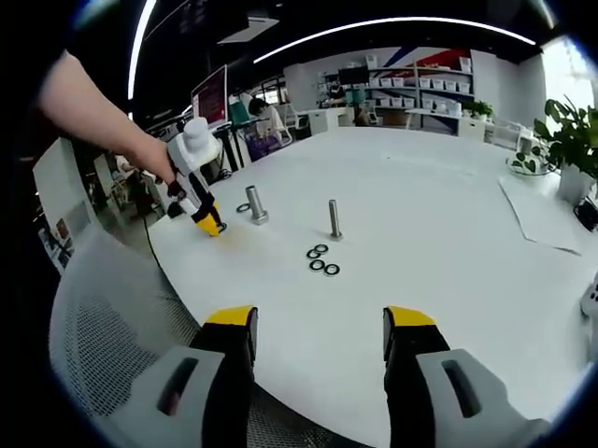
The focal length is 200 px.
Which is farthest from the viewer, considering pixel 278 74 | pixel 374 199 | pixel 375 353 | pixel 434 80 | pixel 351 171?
pixel 278 74

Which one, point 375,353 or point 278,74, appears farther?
point 278,74

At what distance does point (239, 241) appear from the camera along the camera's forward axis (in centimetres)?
31.7

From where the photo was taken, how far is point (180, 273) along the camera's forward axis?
0.270 metres

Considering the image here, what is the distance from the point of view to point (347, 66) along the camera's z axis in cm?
422.8

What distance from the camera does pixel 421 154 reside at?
543mm

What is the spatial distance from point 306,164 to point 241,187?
0.669ft

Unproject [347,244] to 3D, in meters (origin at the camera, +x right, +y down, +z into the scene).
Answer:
(0.050, 0.029, 0.269)

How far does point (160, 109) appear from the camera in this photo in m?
3.545

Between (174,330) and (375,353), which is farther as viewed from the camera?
(174,330)

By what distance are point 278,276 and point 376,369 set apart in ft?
0.522

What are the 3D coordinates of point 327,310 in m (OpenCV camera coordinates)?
(0.017, 0.091, 0.191)

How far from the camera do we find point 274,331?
178mm

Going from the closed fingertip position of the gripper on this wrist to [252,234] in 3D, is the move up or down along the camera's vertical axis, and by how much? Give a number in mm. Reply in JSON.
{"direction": "up", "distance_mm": 36}

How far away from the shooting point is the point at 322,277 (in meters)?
0.229

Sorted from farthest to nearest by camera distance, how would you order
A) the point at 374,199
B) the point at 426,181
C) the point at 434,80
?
the point at 434,80, the point at 426,181, the point at 374,199

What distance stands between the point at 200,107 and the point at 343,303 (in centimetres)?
99.3

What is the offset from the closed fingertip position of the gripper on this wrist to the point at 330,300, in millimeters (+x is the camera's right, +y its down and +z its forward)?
(9, 28, 74)

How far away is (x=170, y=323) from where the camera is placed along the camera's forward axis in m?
0.192

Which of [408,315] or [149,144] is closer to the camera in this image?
[408,315]

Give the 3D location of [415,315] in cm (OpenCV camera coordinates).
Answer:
(5.6, 5.0, 8.8)

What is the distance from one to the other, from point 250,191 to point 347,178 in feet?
0.753

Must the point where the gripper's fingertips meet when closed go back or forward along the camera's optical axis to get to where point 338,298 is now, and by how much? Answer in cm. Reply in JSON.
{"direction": "forward", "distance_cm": 7.4}

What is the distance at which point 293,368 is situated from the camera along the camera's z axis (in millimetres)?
143

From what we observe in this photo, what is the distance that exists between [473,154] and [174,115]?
6.282 metres

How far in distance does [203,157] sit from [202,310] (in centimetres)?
21.9

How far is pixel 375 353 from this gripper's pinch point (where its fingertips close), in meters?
0.078
